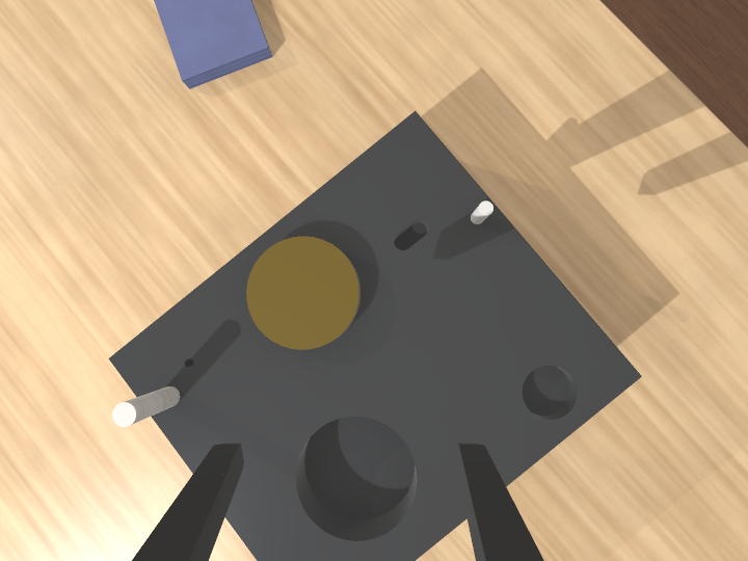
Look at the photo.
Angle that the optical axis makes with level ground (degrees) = 85°
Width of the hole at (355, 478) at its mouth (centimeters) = 5.5 cm
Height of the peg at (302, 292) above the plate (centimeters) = 0.9 cm
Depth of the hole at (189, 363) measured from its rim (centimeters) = 0.8 cm
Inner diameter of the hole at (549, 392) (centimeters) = 2.4 cm
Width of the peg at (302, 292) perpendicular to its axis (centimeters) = 5.1 cm
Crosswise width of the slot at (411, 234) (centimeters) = 0.9 cm
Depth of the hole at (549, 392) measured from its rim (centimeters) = 0.8 cm
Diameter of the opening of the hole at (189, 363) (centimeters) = 0.4 cm
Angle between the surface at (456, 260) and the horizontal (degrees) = 0°
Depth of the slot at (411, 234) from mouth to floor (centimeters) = 1.0 cm
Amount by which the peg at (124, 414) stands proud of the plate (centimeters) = 3.5 cm
